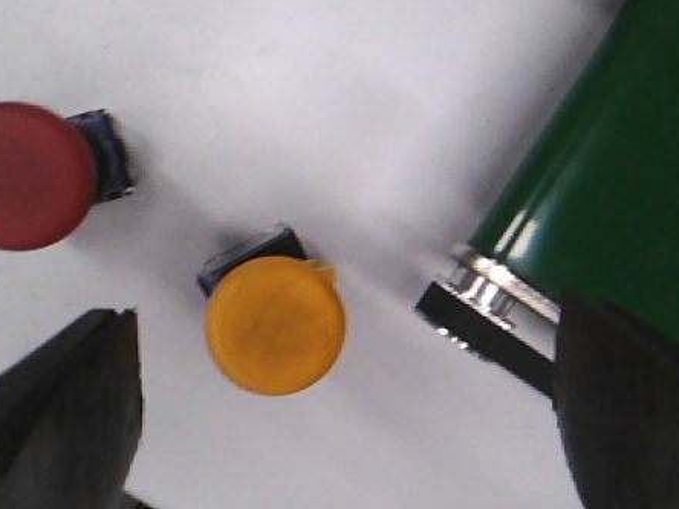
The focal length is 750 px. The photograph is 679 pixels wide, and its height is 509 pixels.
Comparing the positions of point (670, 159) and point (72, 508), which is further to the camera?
point (670, 159)

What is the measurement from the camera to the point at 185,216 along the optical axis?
272 millimetres

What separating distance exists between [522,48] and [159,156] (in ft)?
0.46

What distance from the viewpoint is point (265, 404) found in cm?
28.6

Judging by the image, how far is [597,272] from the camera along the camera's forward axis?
21.9cm

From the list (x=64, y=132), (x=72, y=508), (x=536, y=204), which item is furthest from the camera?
(x=536, y=204)

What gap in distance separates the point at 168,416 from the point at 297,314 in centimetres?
10.1

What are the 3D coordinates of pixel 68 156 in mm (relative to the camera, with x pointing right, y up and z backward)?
(-69, 25, -190)

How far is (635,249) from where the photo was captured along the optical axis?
22.0 centimetres

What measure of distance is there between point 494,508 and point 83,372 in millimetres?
243

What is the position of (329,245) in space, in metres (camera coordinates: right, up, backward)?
(-0.004, 0.003, -0.281)

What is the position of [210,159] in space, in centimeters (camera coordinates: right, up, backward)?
(-4.7, 3.4, -27.0)

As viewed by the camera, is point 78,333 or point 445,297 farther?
point 445,297

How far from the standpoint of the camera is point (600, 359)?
0.11 m

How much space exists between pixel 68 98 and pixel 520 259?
0.533ft

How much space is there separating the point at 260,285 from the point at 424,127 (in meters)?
0.11

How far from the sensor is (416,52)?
10.75 inches

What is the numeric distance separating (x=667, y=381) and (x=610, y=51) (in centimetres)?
15.3

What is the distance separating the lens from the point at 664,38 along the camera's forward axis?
211 mm

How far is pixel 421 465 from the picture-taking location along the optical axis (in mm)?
299

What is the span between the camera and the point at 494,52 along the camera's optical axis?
27.7 cm

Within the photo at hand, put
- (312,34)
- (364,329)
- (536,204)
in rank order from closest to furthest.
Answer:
1. (536,204)
2. (312,34)
3. (364,329)

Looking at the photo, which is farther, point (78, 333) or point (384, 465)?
point (384, 465)
